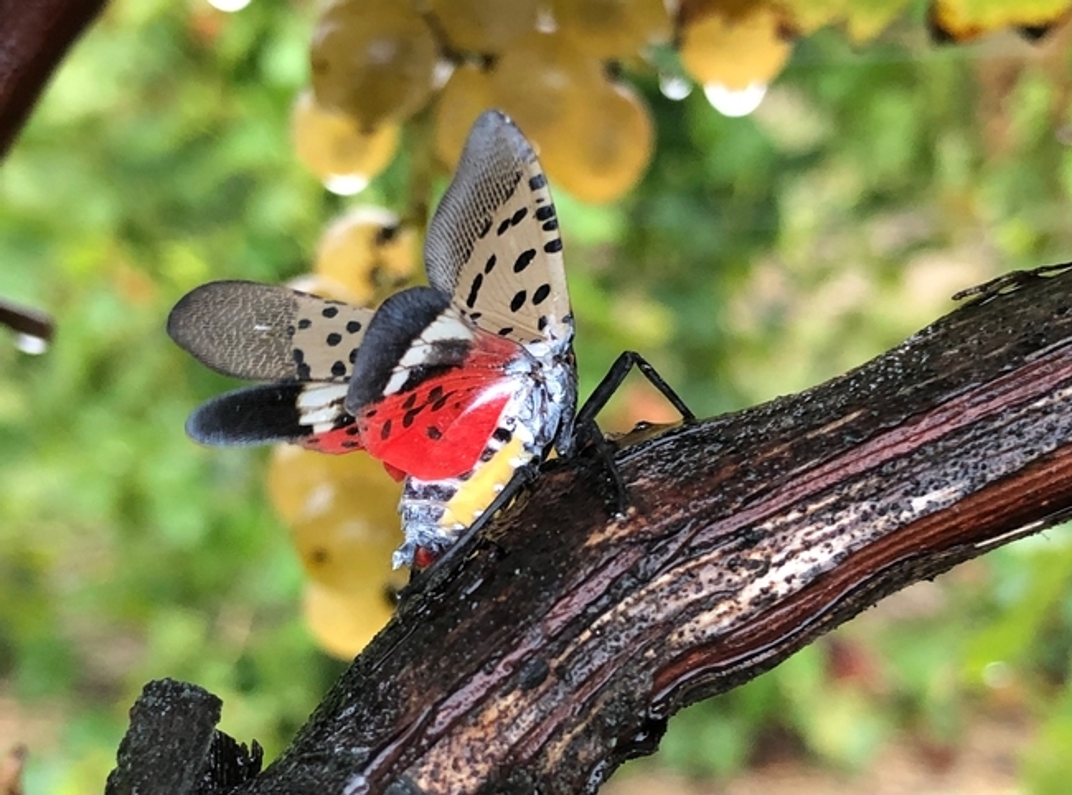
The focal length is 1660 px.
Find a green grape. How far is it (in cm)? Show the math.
Location: (337, 515)
Opposite edges: (289, 446), (385, 586)
Size in pixels = √((385 − 289)² + (586 − 446)²) = 170 px
True size ≈ 1.6 cm
Depth = focal length × true size / size in pixels = 1660 × 1.6 / 170 = 15.6 cm
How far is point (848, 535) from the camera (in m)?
0.106
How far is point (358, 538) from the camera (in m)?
0.155
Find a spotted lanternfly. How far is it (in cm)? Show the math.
Location: (416, 353)
Opposite edges: (193, 437), (564, 294)
Size in pixels = √((564 − 193)² + (437 − 294)²) = 398 px
True size ≈ 2.9 cm
Depth = focal length × true size / size in pixels = 1660 × 2.9 / 398 = 12.1 cm
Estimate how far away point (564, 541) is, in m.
0.108
